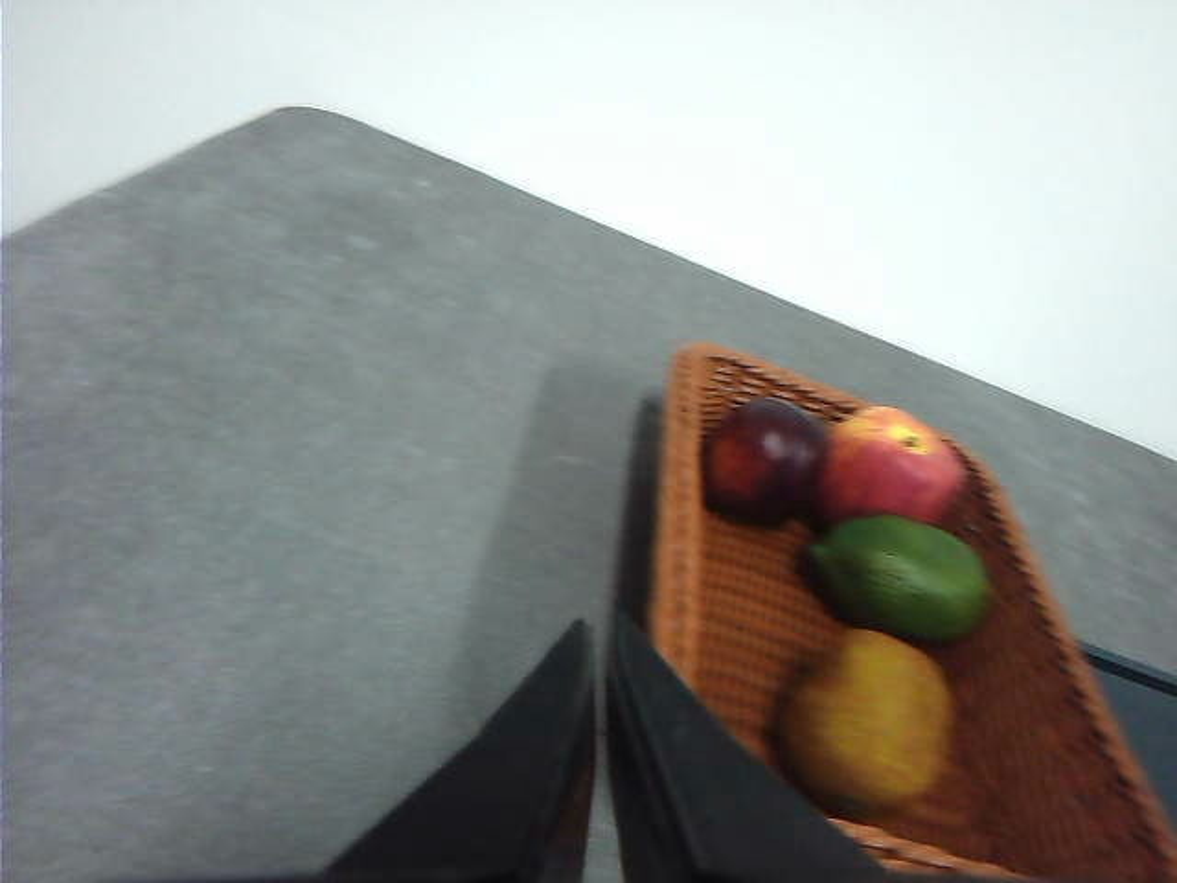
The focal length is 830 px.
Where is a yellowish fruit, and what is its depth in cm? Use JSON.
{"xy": [868, 718], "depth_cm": 29.4}
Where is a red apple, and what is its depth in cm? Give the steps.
Location: (891, 468)
Edge pixels: (823, 463), (965, 466)
Span in pixels = √((965 − 823)² + (466 − 463)²) = 142 px
Physical span ≈ 7.1 cm
Distance from the camera = focal length × physical span / span in pixels = 830 × 7.1 / 142 = 41.5 cm
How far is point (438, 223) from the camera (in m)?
0.608
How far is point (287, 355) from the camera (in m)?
0.415
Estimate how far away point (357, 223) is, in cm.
55.9
